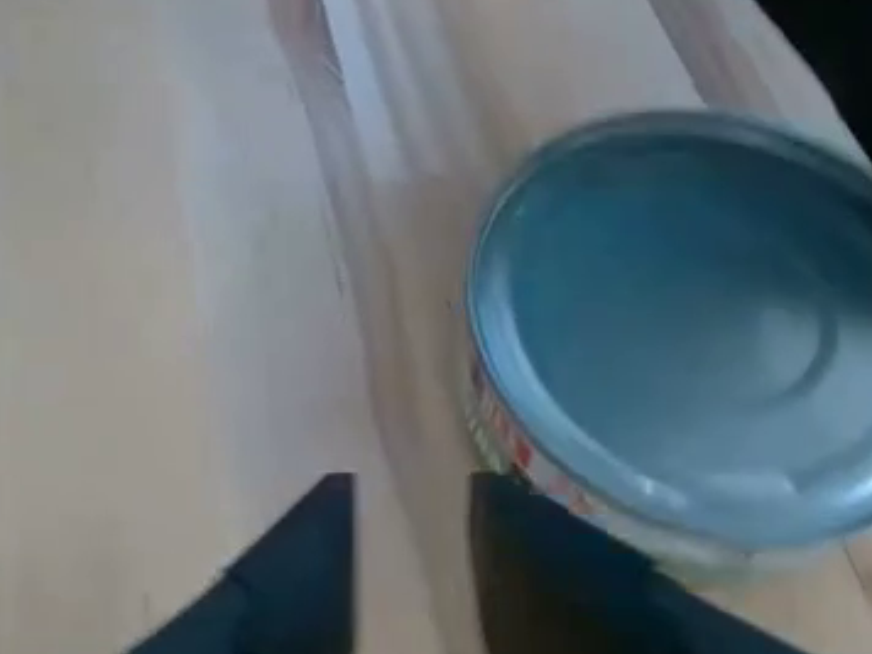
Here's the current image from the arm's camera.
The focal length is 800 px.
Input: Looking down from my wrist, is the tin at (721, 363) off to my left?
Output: no
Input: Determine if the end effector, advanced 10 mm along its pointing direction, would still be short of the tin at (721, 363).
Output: yes
